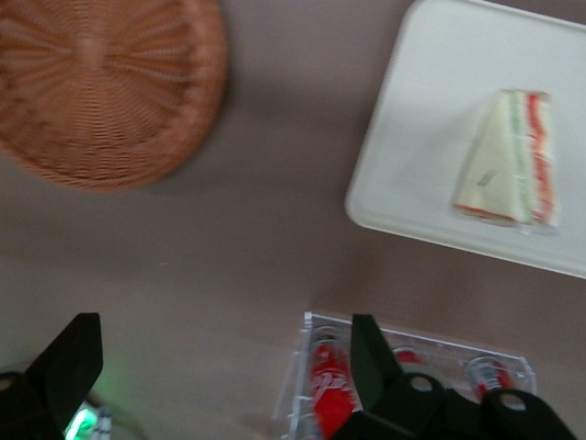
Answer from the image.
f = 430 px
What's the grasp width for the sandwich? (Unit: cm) 8.6 centimetres
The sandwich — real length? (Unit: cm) 13.9 centimetres
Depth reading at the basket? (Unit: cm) 45.5 centimetres
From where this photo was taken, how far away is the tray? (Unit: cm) 44.4 centimetres
